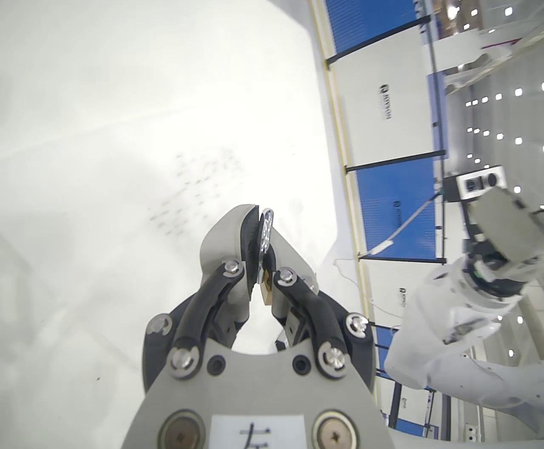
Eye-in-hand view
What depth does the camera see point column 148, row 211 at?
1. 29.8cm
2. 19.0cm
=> 2.
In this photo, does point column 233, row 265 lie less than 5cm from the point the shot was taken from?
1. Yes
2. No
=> 2.
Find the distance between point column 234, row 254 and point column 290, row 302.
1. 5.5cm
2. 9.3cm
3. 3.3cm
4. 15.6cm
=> 3.
